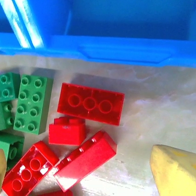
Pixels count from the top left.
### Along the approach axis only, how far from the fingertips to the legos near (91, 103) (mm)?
Roughly 90 millimeters

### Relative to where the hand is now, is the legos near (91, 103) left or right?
Right

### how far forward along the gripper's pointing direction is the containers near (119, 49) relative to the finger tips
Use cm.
Roughly 8 centimeters

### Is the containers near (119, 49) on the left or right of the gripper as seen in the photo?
Right

